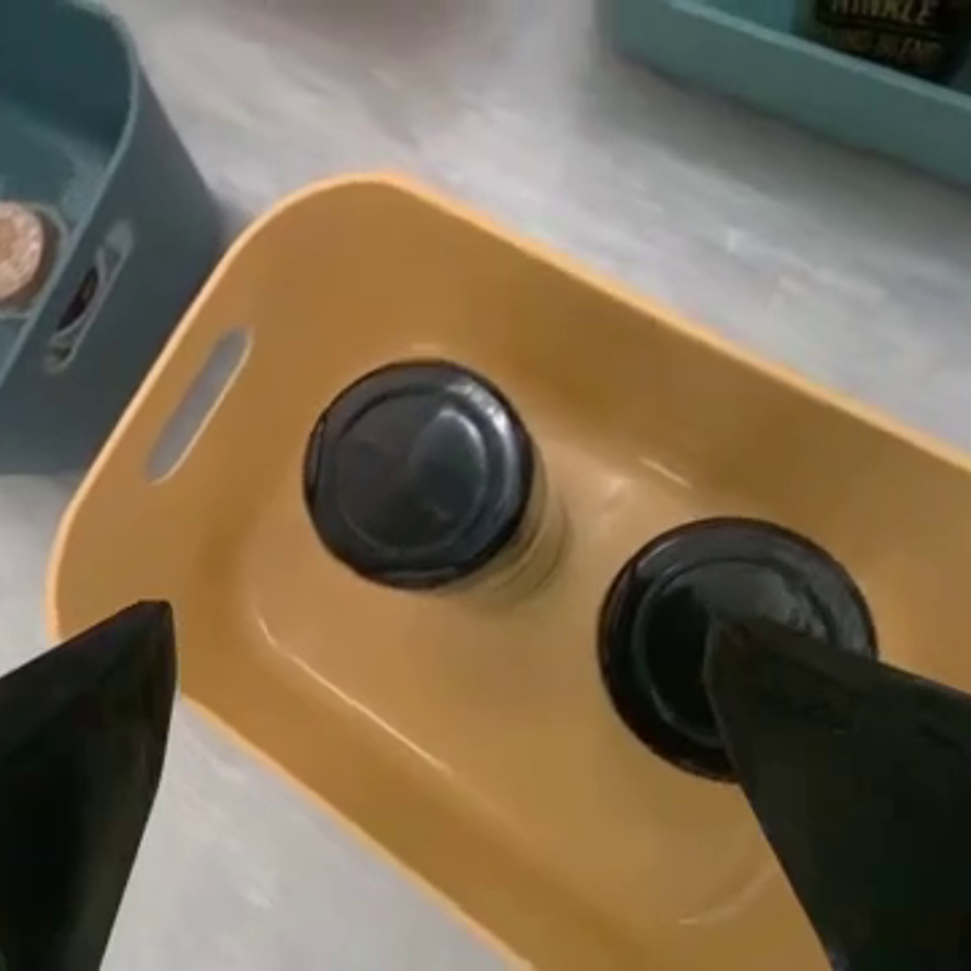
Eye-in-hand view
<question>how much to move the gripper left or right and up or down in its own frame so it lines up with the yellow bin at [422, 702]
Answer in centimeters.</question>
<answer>Right by 0.7 centimeters, down by 9.2 centimeters.</answer>
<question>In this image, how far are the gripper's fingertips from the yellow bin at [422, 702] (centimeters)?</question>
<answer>15.2 centimeters.</answer>
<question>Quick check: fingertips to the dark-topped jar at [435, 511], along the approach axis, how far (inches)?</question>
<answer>2.0 inches.</answer>
